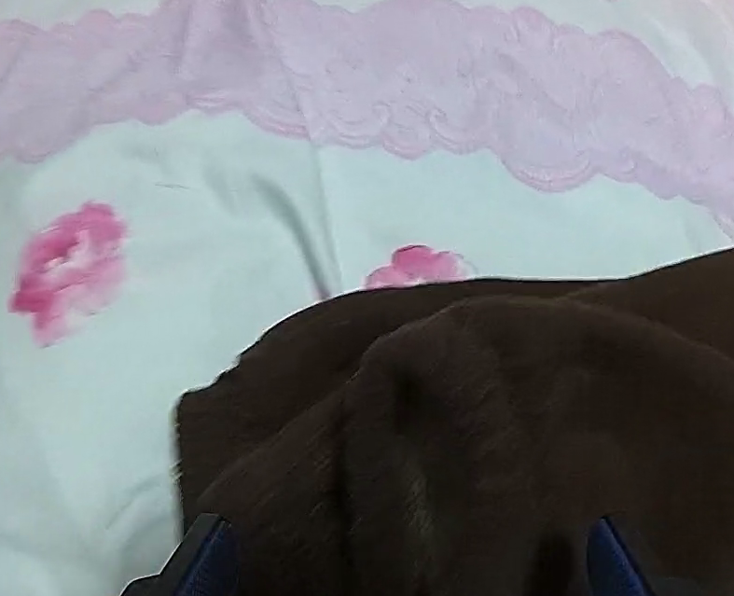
Tell me: the spot at pixel x=141, y=390 or the spot at pixel x=356, y=248, which is nearer the camera? the spot at pixel x=141, y=390
Tell me: the spot at pixel x=537, y=100 or the bedsheet at x=196, y=262, which is nearer the camera? the bedsheet at x=196, y=262
Tell me: the spot at pixel x=92, y=511 or the spot at pixel x=705, y=7, which is nearer the camera? the spot at pixel x=92, y=511
what is distance of the spot at pixel x=118, y=318 to the camera
Report lengths in centimeters. 24.2 cm
Camera distance of the spot at pixel x=13, y=549? Report lengths in centimeters. 20.5 cm
